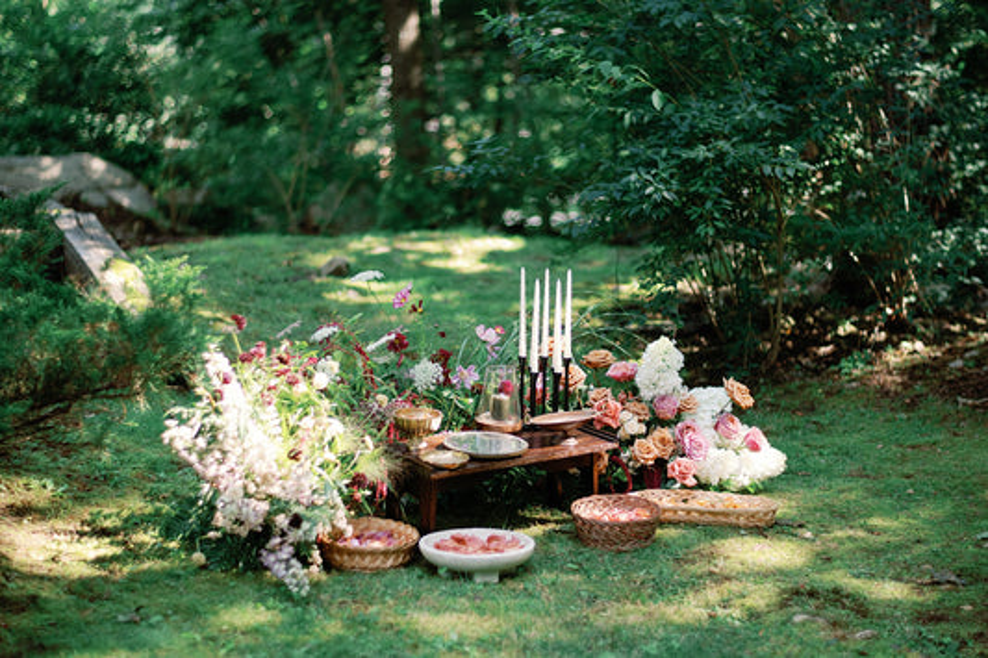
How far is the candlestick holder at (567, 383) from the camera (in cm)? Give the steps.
Edge pixels: (567, 357), (567, 410)
Actual size: about 29.3 cm
Size in pixels = 410 - 357 = 53 px
Focal length: about 880 px
Depth = focal length * actual size / size in pixels = 880 * 29.3 / 53 = 486.5 cm
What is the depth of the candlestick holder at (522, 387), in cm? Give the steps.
Edge pixels: (522, 355), (523, 421)
Actual size: about 35.2 cm
Size in pixels = sqrt((523 - 522)^2 + (421 - 355)^2) = 66 px
Depth = focal length * actual size / size in pixels = 880 * 35.2 / 66 = 469.3 cm
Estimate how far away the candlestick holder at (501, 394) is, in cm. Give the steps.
Edge pixels: (498, 365), (499, 431)
Actual size: about 34.5 cm
Size in pixels = sqrt((499 - 498)^2 + (431 - 365)^2) = 66 px
Depth = focal length * actual size / size in pixels = 880 * 34.5 / 66 = 460.0 cm
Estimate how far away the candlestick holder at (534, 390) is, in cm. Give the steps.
Edge pixels: (534, 371), (533, 416)
Actual size: about 25.1 cm
Size in pixels = sqrt((534 - 533)^2 + (416 - 371)^2) = 45 px
Depth = focal length * actual size / size in pixels = 880 * 25.1 / 45 = 490.8 cm
